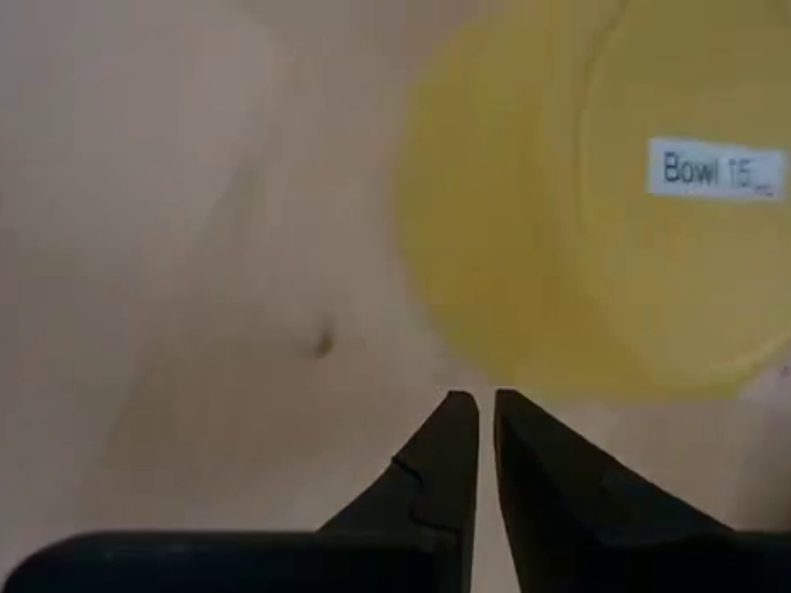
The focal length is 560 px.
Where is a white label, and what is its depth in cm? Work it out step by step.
Position in the image: (695, 169)
Edge pixels: (716, 197), (719, 143)
Apparent size = sqrt((719 - 716)**2 + (197 - 143)**2) = 54 px
True size ~ 1.1 cm
Depth = focal length * true size / apparent size = 560 * 1.1 / 54 = 11.4 cm
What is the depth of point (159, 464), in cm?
11.6
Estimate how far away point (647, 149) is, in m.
0.106
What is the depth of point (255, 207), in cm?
12.2
